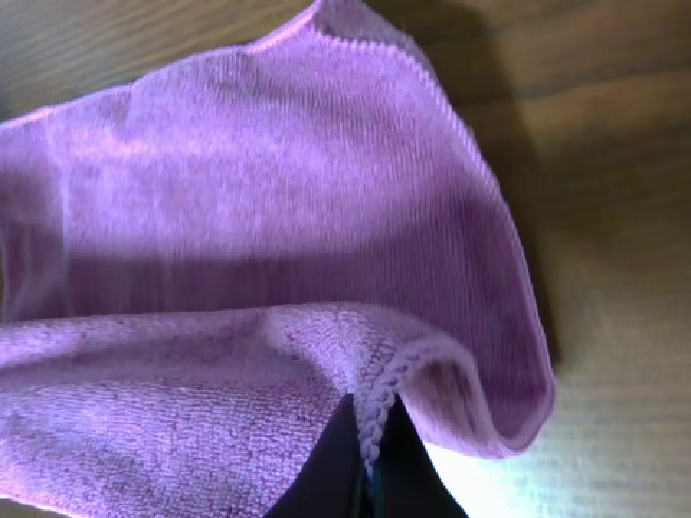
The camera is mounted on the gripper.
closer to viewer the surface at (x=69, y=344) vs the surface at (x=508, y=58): surface at (x=508, y=58)
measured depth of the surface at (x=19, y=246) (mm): 280
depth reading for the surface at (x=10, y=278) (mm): 283
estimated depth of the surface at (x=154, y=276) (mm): 230
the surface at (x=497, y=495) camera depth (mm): 160
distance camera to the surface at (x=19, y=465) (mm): 192
